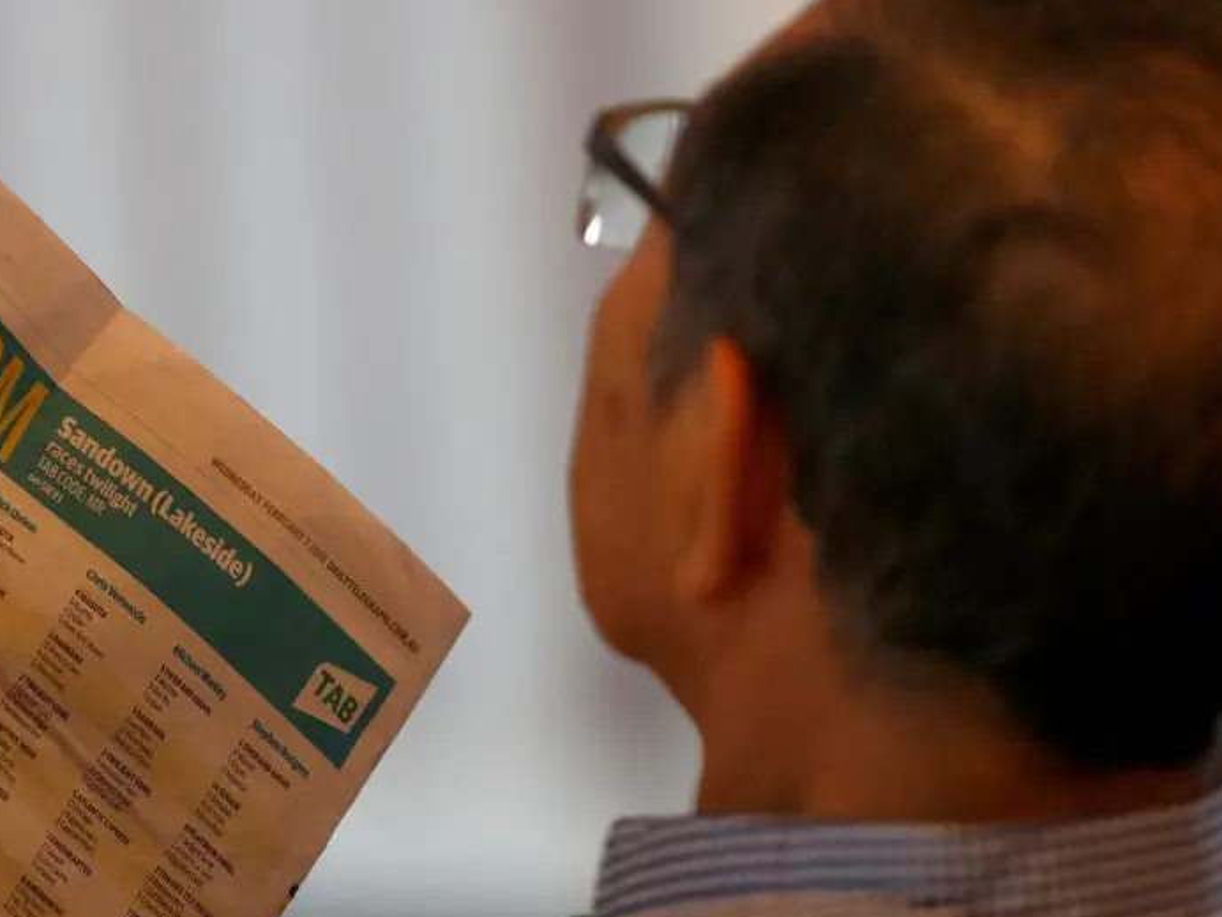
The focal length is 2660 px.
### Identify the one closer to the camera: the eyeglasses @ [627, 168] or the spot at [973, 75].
the spot at [973, 75]

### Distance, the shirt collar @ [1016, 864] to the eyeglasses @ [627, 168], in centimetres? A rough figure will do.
around 24 cm

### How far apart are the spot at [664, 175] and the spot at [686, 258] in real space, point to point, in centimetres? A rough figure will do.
around 3 cm

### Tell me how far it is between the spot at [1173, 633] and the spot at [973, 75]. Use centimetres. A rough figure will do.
around 16 cm

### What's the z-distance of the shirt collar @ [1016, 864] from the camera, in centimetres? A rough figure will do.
around 73 cm

